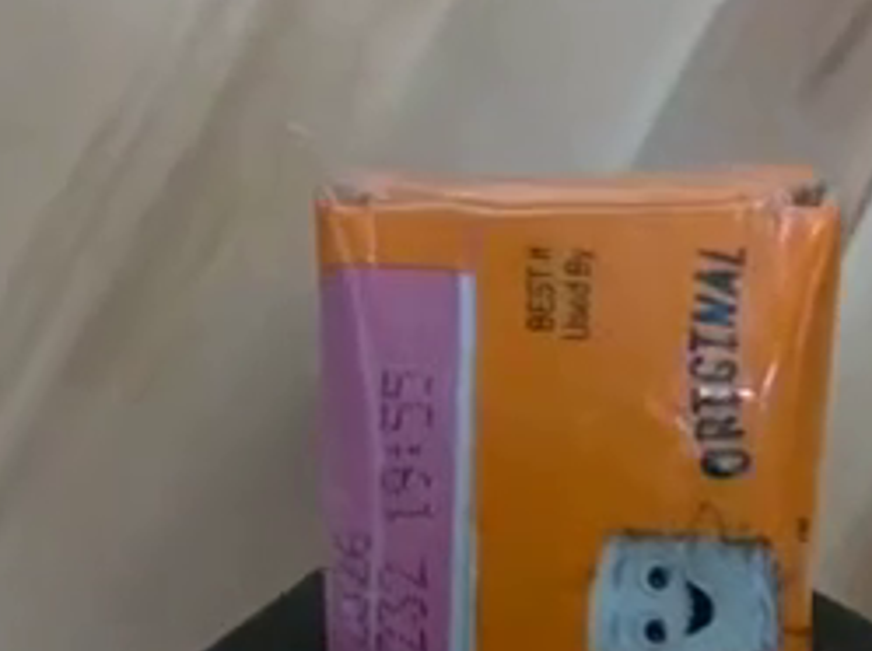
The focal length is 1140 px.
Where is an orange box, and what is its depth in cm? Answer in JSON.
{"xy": [576, 323], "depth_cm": 8.0}
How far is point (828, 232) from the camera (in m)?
0.080
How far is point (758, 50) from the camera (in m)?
0.218
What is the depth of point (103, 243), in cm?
20.9
